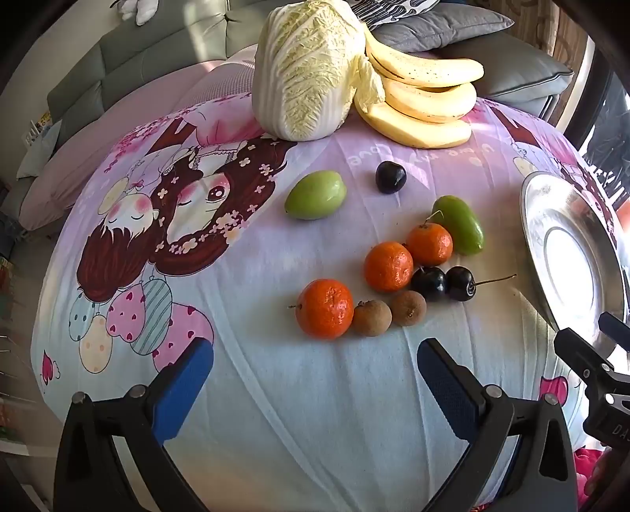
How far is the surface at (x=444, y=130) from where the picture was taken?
From the viewpoint of this photo, the surface at (x=444, y=130) is 0.222 meters away.
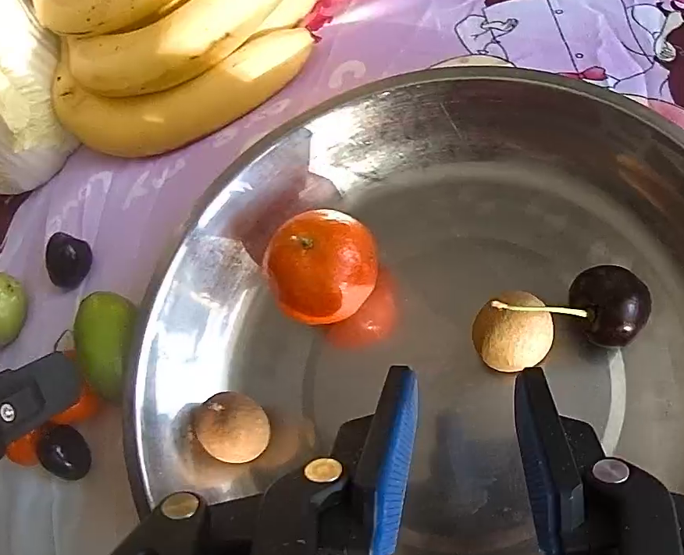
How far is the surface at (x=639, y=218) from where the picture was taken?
From the viewpoint of this photo, the surface at (x=639, y=218) is 0.151 meters away.
